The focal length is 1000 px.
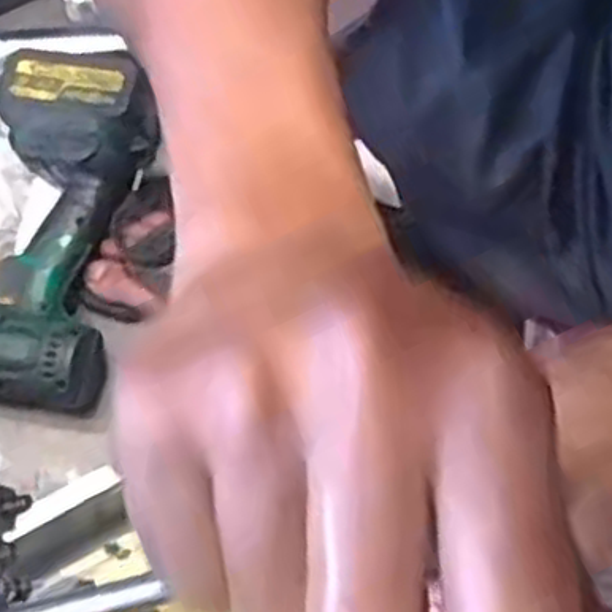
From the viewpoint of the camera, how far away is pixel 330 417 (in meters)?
0.16

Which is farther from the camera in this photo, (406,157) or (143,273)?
(143,273)

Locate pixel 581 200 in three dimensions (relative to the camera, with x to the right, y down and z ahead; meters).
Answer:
(0.128, -0.050, 0.472)

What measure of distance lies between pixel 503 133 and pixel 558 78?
0.116ft

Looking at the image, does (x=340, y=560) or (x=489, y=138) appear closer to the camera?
(x=340, y=560)

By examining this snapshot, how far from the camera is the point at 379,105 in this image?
0.48 m

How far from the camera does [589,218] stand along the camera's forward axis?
47.3cm

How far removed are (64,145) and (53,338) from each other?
13.9 centimetres

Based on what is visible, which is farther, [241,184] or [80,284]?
[80,284]

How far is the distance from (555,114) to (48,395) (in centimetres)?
37.9

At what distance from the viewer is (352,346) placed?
0.16 metres

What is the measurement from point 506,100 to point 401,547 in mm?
343

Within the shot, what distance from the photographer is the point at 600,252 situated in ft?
1.55

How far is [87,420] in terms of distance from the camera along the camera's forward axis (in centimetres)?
70.4

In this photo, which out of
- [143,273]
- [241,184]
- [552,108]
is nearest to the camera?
[241,184]

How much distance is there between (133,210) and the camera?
731 millimetres

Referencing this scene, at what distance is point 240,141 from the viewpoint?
24.3 centimetres

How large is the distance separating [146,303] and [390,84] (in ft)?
0.94

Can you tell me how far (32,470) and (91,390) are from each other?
0.07 m

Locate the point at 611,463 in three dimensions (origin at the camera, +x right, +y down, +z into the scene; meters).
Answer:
(0.089, 0.046, 0.301)

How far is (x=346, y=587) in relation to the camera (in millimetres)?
163

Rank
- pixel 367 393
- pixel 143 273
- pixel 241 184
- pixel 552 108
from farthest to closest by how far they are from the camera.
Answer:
pixel 143 273 > pixel 552 108 > pixel 241 184 > pixel 367 393

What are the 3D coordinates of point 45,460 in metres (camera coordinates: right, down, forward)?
(-0.182, 0.107, 0.699)
